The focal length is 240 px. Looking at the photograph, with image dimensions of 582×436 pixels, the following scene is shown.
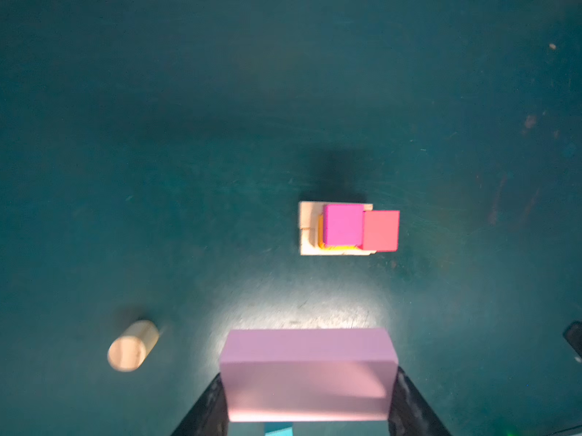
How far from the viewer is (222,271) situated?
0.25 m

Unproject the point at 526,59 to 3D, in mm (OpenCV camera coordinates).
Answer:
(255, -160, 266)

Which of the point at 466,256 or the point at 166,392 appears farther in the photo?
the point at 466,256

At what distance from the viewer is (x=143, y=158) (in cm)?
23.3

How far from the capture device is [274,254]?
25.3 cm

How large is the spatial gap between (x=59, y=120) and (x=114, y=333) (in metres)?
0.18

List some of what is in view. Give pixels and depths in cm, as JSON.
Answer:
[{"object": "pink block", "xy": [306, 351], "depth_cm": 8.2}]

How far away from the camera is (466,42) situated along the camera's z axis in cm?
25.8

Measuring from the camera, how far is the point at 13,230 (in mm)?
226

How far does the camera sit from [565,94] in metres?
0.28

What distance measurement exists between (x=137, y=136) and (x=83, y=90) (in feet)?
0.16

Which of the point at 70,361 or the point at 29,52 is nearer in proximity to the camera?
the point at 29,52

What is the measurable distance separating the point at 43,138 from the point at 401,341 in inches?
15.75

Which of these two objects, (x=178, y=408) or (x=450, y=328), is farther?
(x=450, y=328)

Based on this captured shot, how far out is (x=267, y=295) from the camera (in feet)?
0.84

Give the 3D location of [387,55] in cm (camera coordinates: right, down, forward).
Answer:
(9.6, -14.8, 25.0)

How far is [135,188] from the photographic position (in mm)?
234

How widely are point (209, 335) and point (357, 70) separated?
29.1cm
